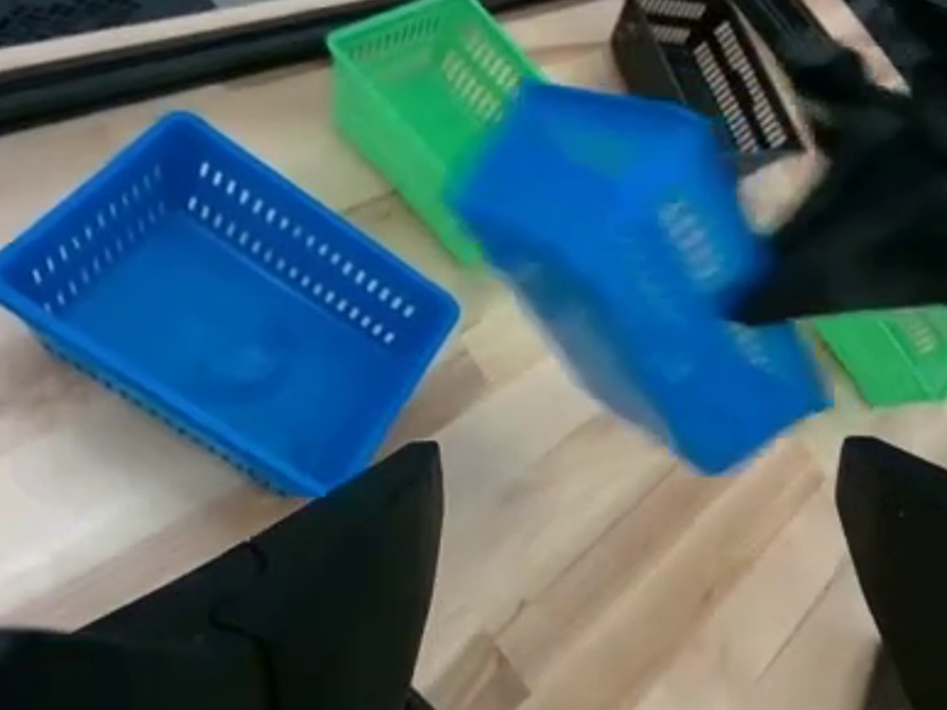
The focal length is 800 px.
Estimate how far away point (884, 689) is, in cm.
47.9
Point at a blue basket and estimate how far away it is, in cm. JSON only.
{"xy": [194, 282], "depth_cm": 38.3}
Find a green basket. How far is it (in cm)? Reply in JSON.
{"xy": [431, 64], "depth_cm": 50.8}
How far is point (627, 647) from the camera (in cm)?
42.1
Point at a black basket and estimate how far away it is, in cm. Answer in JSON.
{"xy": [688, 33], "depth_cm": 67.2}
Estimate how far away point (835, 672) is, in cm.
48.6
